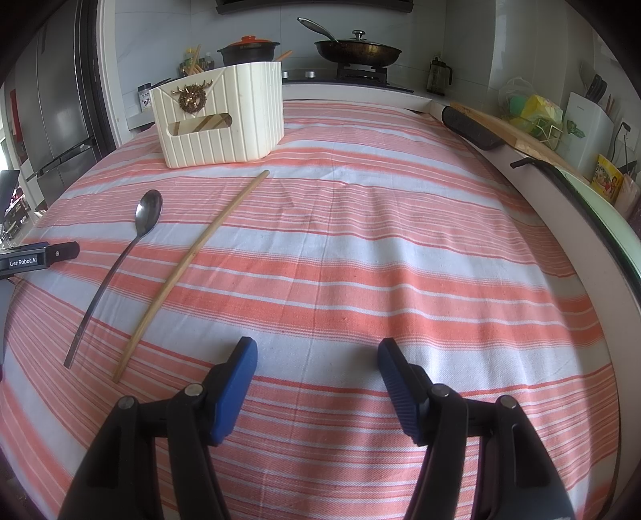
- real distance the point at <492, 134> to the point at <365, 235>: 33.7 centimeters
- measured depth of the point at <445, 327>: 12.8 centimeters
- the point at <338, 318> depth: 13.4 centimeters
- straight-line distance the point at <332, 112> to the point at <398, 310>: 50.7 centimeters
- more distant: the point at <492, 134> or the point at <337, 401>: the point at <492, 134>
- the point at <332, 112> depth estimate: 46.2 centimeters
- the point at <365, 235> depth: 17.9 centimeters
